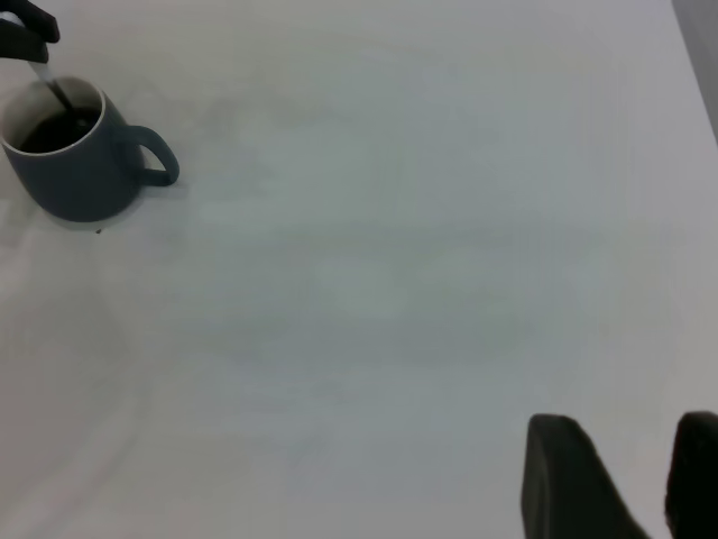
[request] Estimate the camera's range to the spot at (231, 436). No need to be exact. Reply in plain English.
[reply] The camera sees the spot at (231, 436) at a depth of 0.47 meters.
[request] the spot at (415, 363) vs the spot at (407, 94), which is further away
Reply in plain English.
[reply] Of the spot at (415, 363) and the spot at (407, 94), the one sitting further away is the spot at (407, 94).
[request] Tell me the distance between the spot at (99, 204) and the spot at (178, 476). No need to be exact. Reply in plain English.
[reply] The estimated distance from the spot at (178, 476) to the spot at (99, 204) is 0.23 meters.
[request] Can you estimate how far the spot at (231, 436) is from the spot at (416, 408)? No need to be exact. Reply in plain English.
[reply] The distance separating the spot at (416, 408) and the spot at (231, 436) is roughly 0.13 meters.
[request] Work out how far the spot at (99, 204) is from the camera's viewpoint. No need to be exact. Reply in plain English.
[reply] In this image, the depth of the spot at (99, 204) is roughly 0.55 meters.
[request] Can you estimate how far the spot at (360, 416) is from the spot at (415, 363)? No need to be exact. Reply in plain English.
[reply] Straight-line distance, the spot at (415, 363) to the spot at (360, 416): 0.06 meters.
[request] Estimate depth: the spot at (178, 476). No need to be exact. Reply in plain English.
[reply] The spot at (178, 476) lies at roughly 0.46 meters from the camera.
[request] Can you tell how far the spot at (416, 408) is from the camera? No need to be exact. Reply in plain English.
[reply] The spot at (416, 408) lies at roughly 0.48 meters from the camera.
